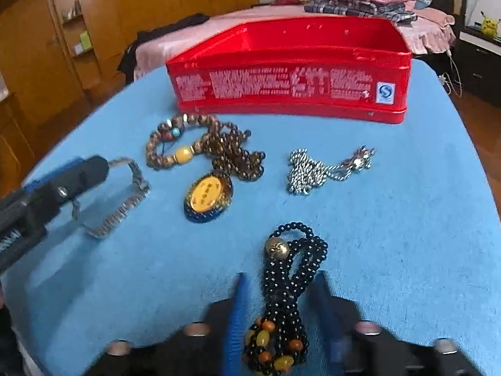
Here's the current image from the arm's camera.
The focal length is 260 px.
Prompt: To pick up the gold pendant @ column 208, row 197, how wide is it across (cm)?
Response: Approx. 3.9 centimetres

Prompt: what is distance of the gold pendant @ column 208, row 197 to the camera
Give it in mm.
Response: Approx. 165 millimetres

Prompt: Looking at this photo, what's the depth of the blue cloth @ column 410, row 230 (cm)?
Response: Approx. 14.0 centimetres

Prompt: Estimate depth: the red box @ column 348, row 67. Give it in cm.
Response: Approx. 18.8 centimetres

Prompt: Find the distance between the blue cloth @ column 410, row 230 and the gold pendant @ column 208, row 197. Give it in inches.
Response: Approx. 5.0 inches

